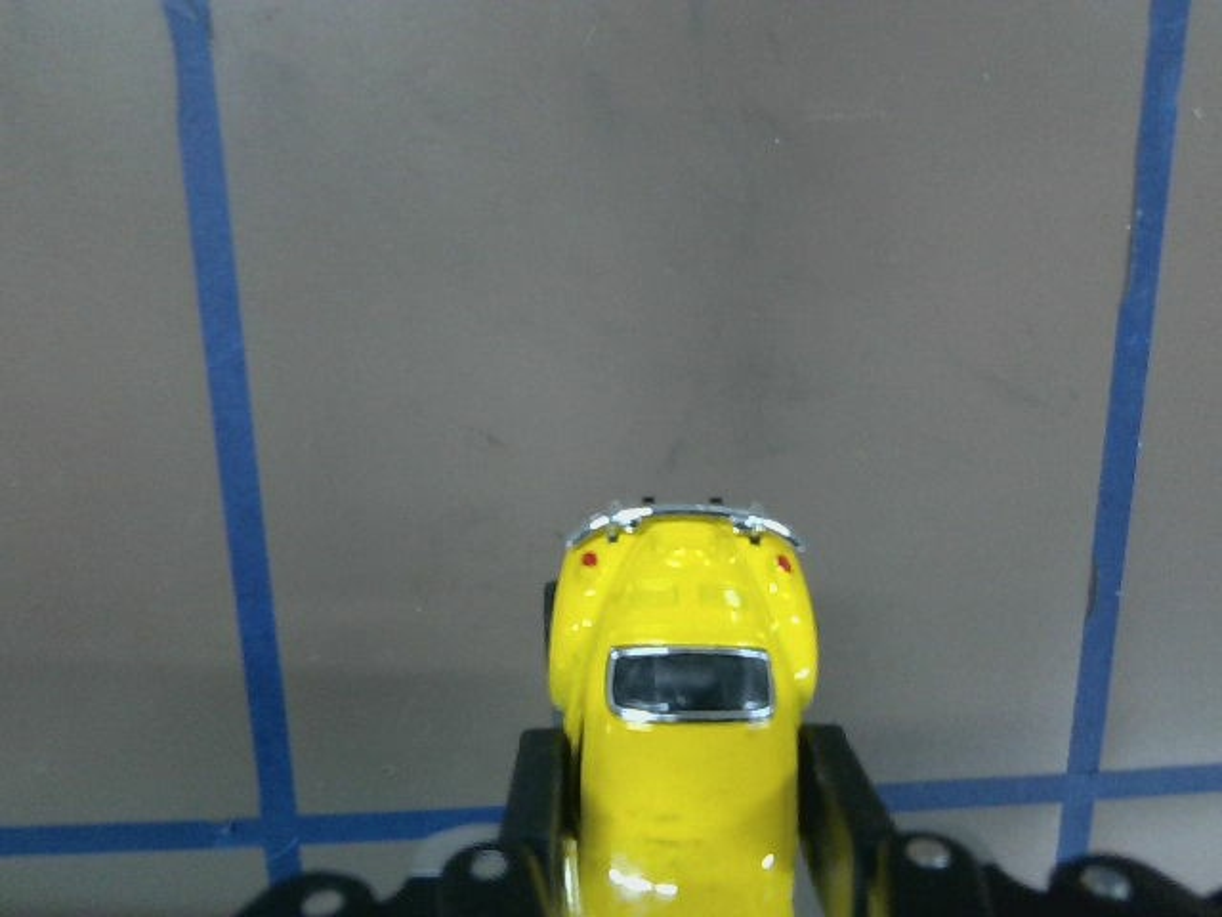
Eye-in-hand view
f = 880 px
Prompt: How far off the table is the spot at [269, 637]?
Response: 0.0 centimetres

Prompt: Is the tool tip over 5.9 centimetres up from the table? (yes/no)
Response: yes

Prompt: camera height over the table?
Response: 23.2 centimetres

